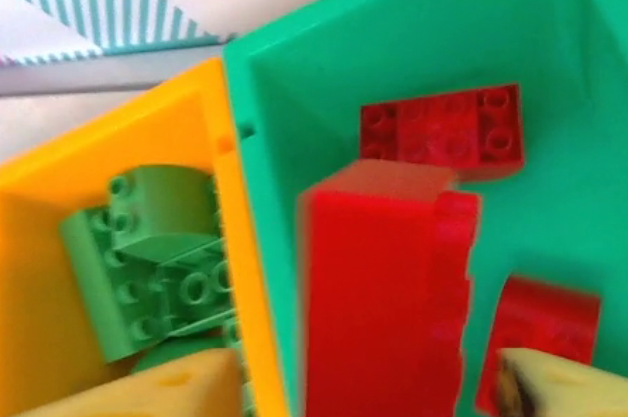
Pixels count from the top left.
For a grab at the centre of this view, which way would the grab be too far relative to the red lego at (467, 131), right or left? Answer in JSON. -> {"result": "left"}
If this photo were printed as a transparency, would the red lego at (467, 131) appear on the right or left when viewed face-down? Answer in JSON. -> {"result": "left"}
